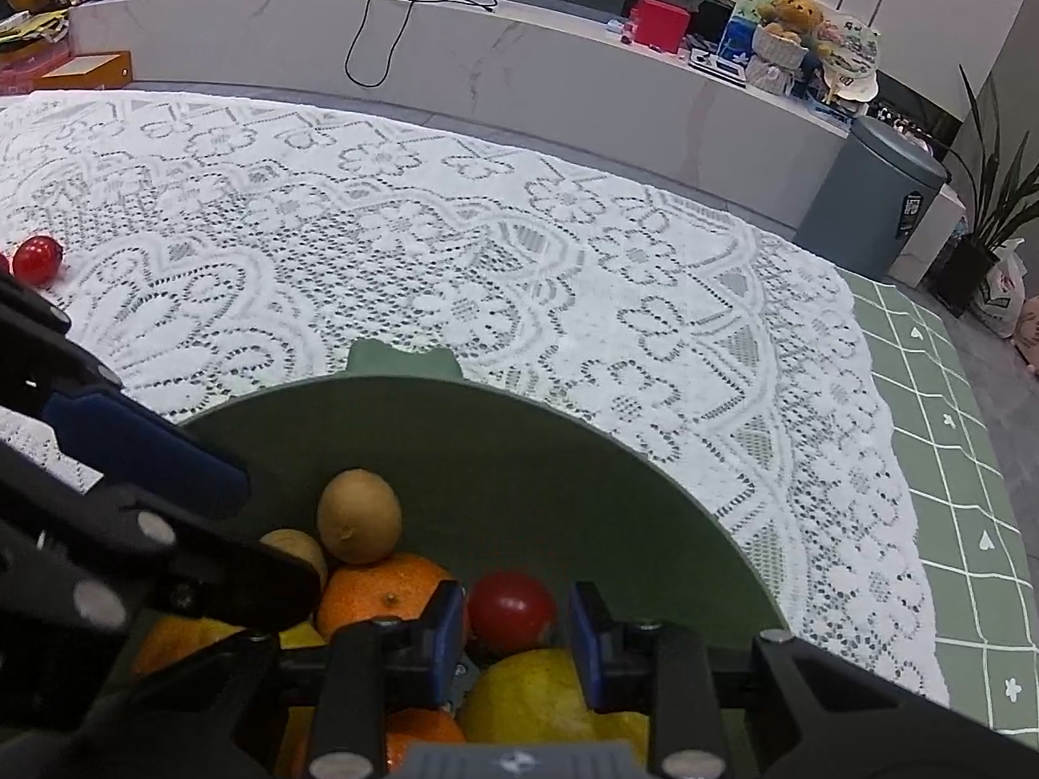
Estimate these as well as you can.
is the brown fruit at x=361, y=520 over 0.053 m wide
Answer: No.
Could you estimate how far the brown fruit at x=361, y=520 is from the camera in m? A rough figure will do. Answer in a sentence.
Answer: I'd say 0.17 m.
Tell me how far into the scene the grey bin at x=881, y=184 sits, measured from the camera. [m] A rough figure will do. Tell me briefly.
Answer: Maybe 1.02 m.
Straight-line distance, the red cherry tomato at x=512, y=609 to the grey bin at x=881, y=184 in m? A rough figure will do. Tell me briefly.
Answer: Close to 1.31 m.
